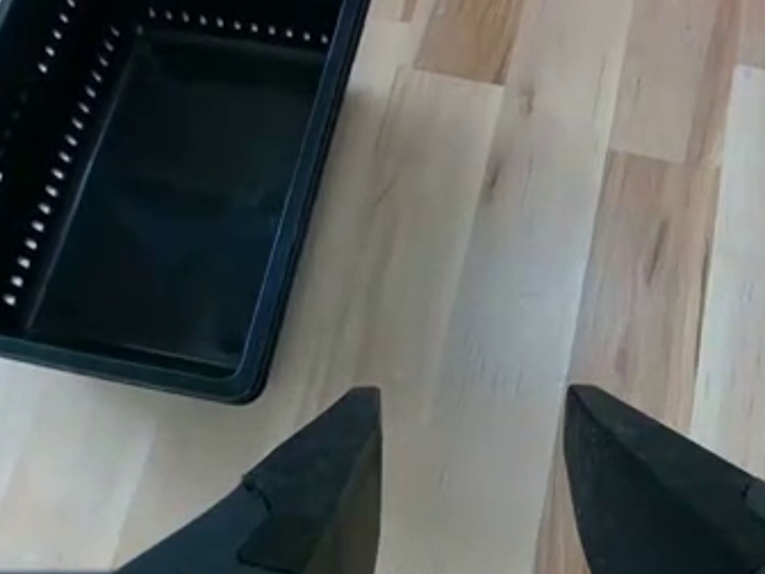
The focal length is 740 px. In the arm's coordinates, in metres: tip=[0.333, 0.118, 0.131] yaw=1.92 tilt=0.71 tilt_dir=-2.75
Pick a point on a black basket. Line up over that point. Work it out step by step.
Black basket: at (165, 176)
Where the gripper would land: (466, 507)
Gap right in the image ~ -0.112 m
Gap up in the image ~ 0.122 m
Image right, in the arm's axes = (cos(yaw), sin(yaw)) = (cos(1.92), sin(1.92)) = (-0.342, 0.940)
Image up, in the arm's axes = (-sin(yaw), cos(yaw)) = (-0.940, -0.342)
Move = gap right * image right + gap up * image up = -0.112 * (-0.342, 0.940) + 0.122 * (-0.940, -0.342) = (-0.076, -0.147) m
Target = tip + move = (0.333, 0.118) + (-0.076, -0.147) = (0.257, -0.029) m
Length of the move = sqrt((-0.076)**2 + (-0.147)**2) = 0.165 m
Lined up already (within 0.02 m)? 0.165 >= 0.02, so no
